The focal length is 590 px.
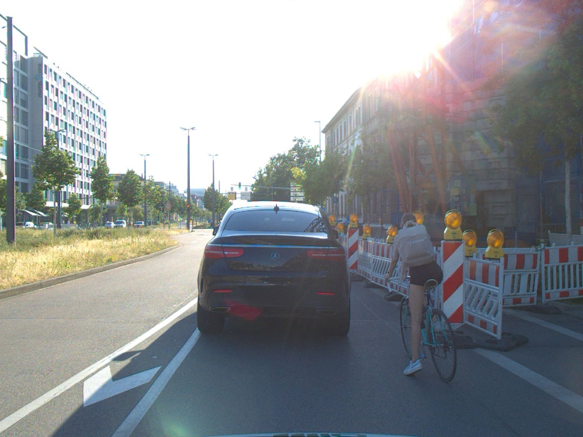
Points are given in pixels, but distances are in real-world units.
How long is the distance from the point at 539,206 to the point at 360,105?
1425 inches

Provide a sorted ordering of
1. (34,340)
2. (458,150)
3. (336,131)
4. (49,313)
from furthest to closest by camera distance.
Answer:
(336,131) > (458,150) > (49,313) > (34,340)

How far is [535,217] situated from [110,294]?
12.7 meters

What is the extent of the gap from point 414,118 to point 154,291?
7.67 meters

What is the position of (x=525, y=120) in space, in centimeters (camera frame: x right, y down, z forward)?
(468, -186, 1179)

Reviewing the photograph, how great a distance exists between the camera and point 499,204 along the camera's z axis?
53.8 ft

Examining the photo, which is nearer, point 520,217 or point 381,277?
point 381,277

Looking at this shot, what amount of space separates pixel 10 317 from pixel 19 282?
3.19 m

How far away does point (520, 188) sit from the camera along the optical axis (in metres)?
18.7

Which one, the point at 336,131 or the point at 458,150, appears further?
the point at 336,131

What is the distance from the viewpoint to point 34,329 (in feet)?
26.1

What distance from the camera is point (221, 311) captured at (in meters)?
7.07

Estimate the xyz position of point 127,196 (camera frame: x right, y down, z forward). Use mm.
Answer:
(-13849, -1791, 49542)

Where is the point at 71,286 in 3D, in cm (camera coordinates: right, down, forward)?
(-474, 140, 1268)

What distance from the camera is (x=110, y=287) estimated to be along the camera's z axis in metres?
12.6

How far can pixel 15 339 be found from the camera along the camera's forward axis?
736cm

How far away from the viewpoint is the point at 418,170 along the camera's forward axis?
15695 mm

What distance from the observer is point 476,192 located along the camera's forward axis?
50.8ft

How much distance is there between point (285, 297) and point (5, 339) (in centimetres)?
351

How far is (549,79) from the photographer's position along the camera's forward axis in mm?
12394

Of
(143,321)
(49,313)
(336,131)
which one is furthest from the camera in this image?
(336,131)

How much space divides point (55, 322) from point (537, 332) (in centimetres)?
688

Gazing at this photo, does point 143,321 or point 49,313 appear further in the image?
point 49,313
